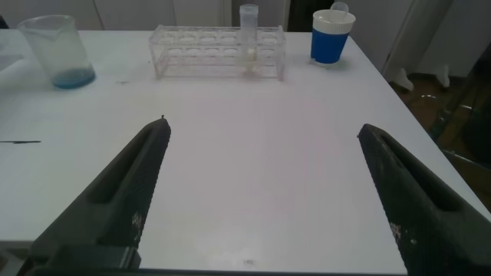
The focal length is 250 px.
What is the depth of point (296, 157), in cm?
32.8
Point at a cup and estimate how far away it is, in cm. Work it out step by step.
Pixel: (333, 21)
Endpoints: (312, 36), (346, 39)
Size in pixels = sqrt((346 - 312)^2 + (39 - 36)^2) = 34 px
Real size ≈ 6.3 cm
Distance from the camera = focal length * real size / size in pixels = 250 * 6.3 / 34 = 46.3 cm
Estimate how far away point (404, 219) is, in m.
0.085
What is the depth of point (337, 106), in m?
0.409
